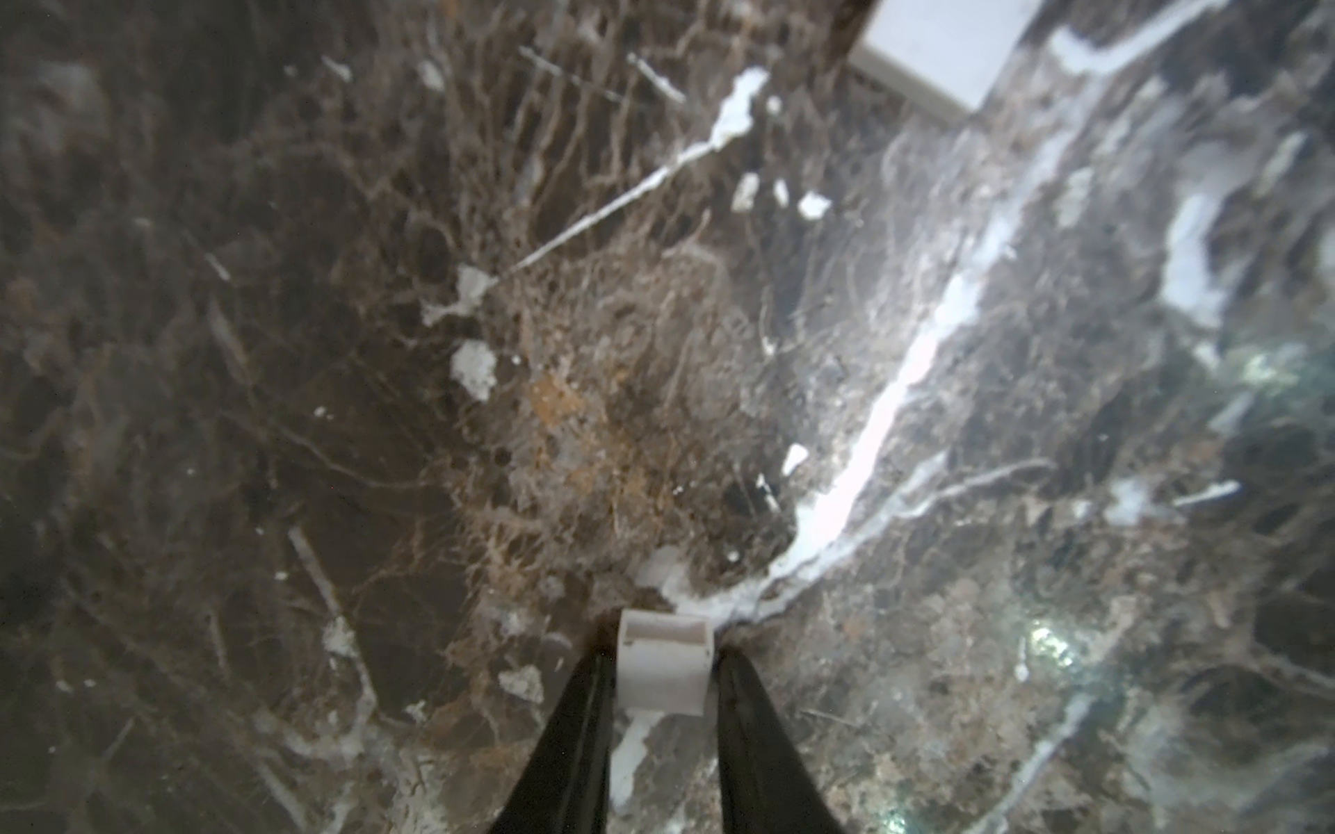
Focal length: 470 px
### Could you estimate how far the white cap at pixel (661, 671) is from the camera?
9.3 cm.

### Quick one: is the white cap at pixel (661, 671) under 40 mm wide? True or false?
True.

